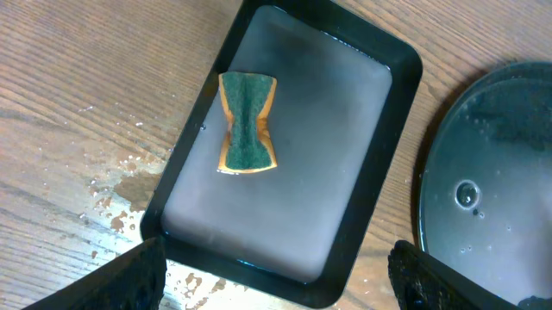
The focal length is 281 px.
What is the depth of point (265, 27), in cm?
28.6
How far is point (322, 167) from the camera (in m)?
0.29
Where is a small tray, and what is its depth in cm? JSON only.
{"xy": [346, 172], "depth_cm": 29.8}
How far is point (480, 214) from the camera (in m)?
0.33
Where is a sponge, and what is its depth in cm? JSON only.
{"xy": [247, 123], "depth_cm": 24.7}
